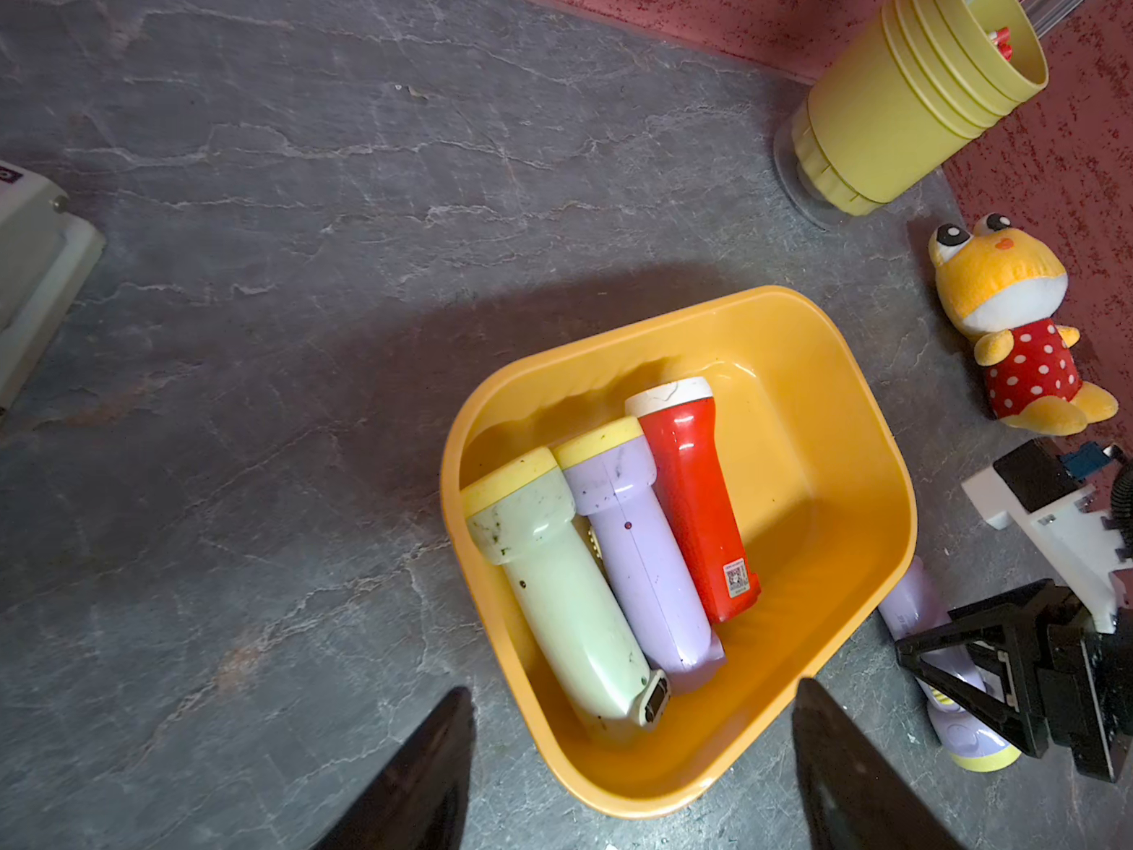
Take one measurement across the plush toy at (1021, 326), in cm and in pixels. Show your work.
Actual span ~ 19.5 cm
Edges: (975, 227), (1071, 434)
Span in pixels = sqrt((1071 - 975)**2 + (434 - 227)**2) = 228 px
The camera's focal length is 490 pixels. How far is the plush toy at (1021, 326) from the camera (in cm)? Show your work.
Distance = focal length * actual span / span in pixels = 490 * 19.5 / 228 = 41.9 cm
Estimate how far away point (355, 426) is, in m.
0.215
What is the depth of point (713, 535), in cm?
24.6
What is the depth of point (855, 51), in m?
0.348
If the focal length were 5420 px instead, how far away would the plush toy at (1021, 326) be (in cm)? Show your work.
Distance = focal length * actual span / span in pixels = 5420 * 19.5 / 228 = 463.6 cm
